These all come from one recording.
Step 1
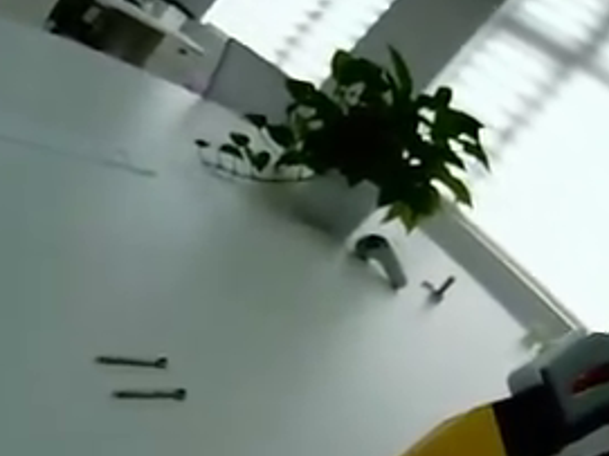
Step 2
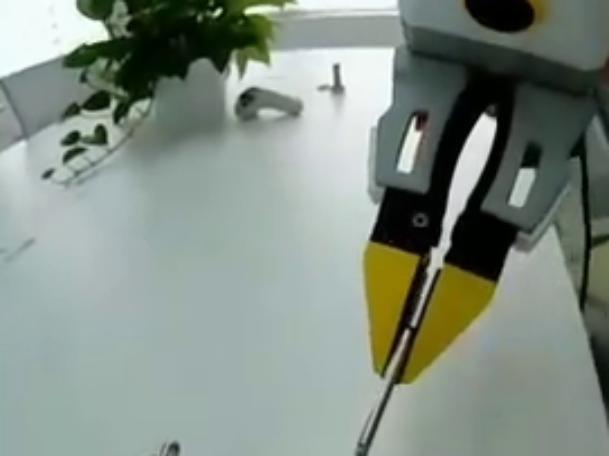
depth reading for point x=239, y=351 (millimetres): 296
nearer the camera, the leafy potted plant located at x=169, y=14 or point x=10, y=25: leafy potted plant located at x=169, y=14
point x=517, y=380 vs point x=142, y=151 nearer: point x=517, y=380
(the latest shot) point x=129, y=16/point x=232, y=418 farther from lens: point x=129, y=16
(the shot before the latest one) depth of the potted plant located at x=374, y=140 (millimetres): 839
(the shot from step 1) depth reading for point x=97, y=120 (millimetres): 610
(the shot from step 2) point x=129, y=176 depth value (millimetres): 648
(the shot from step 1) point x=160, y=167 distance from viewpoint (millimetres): 610
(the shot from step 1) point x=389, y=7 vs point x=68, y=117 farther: point x=389, y=7
